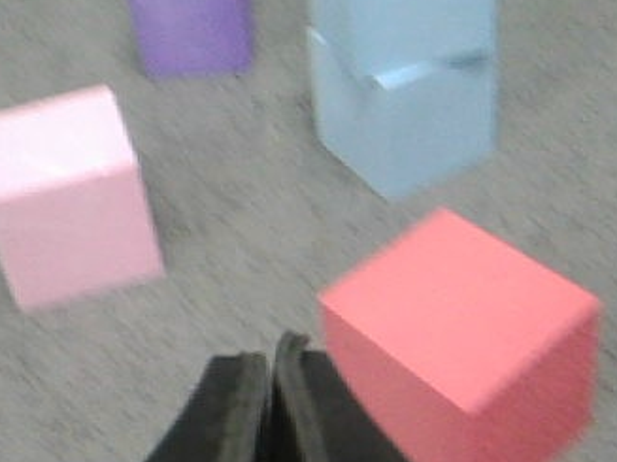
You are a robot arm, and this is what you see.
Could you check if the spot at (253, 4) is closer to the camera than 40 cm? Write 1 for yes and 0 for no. 0
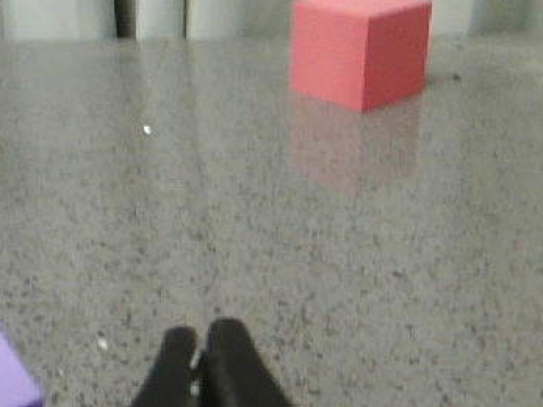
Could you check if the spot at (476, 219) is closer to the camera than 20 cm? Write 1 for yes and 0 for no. 0
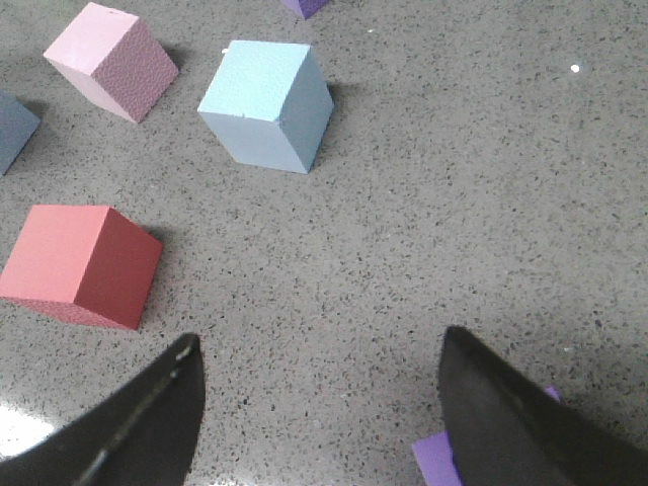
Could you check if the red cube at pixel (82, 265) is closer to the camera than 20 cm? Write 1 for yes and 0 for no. 0
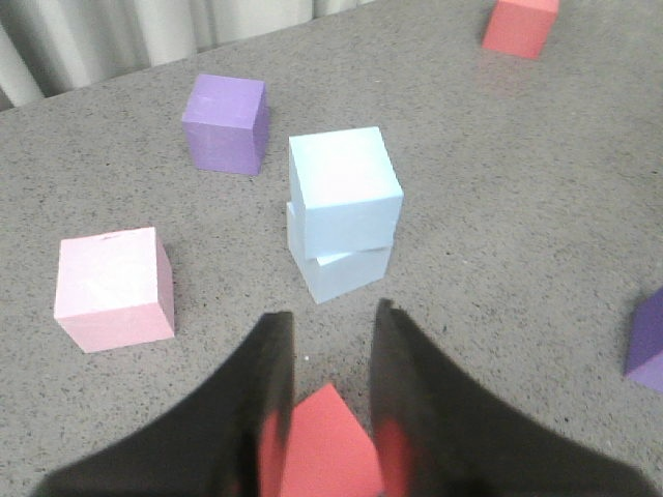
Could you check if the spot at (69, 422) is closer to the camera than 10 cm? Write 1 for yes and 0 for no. 0
